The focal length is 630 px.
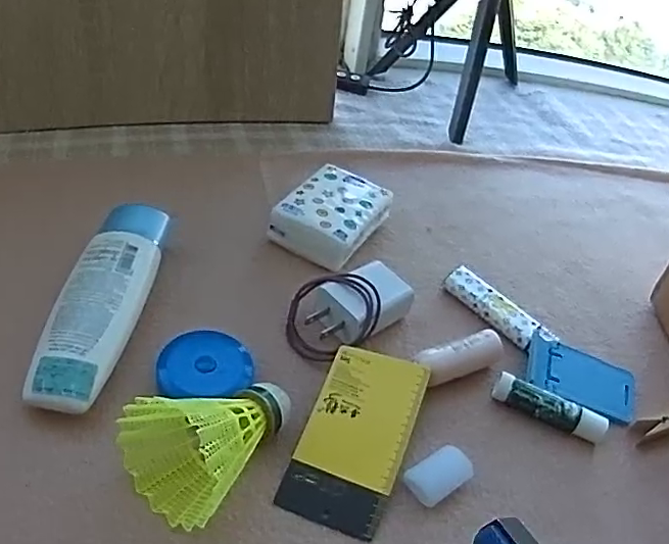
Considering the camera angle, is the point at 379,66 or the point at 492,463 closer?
the point at 492,463

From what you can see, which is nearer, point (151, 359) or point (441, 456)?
point (441, 456)

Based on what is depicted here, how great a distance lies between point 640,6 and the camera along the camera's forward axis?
718 millimetres

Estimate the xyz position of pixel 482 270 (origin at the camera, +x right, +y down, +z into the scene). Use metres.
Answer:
(0.102, -0.002, 0.422)

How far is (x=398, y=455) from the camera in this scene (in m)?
0.293

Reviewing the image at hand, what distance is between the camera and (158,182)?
43.9 cm

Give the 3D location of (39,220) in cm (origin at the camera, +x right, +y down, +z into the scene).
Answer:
(-19.7, -3.7, 38.9)

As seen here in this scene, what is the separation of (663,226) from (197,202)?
410 millimetres

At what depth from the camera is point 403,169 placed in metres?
0.499

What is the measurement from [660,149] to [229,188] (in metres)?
0.517

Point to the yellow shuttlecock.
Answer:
(198, 451)

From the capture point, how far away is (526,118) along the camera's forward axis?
0.627m

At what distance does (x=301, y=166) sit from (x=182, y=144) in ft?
0.318

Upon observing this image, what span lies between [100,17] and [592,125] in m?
0.520

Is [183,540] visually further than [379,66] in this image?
No

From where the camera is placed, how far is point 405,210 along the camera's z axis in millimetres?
457

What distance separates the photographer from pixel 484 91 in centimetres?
66.1

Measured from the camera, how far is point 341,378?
1.029 ft
